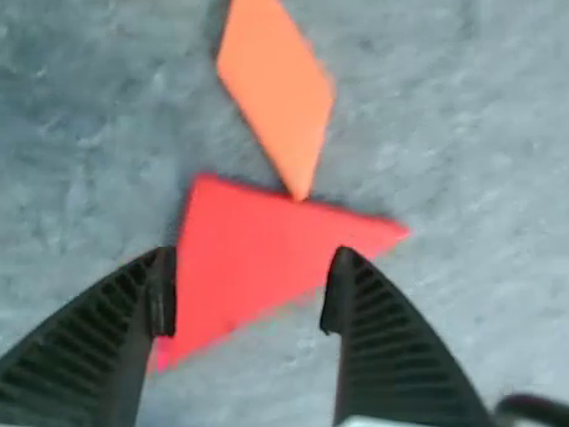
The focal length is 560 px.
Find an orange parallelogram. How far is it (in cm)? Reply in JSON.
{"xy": [278, 90], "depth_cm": 16.4}
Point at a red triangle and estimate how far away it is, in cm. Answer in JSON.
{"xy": [259, 257], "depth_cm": 17.3}
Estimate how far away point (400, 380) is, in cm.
8.6
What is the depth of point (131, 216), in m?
0.180
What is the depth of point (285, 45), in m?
0.162
